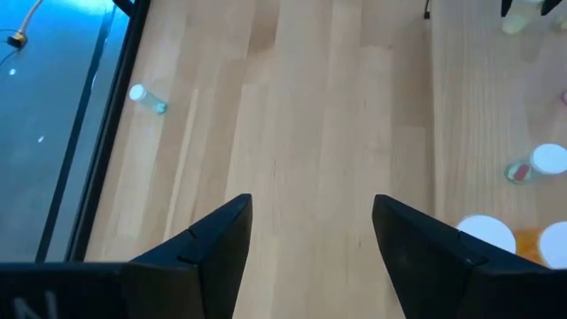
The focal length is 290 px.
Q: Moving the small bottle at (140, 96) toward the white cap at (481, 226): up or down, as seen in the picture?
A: Down
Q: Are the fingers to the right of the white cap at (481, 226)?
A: No
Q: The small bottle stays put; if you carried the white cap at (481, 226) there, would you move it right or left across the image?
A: Left
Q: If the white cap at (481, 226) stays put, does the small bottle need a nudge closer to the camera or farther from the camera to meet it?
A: Closer
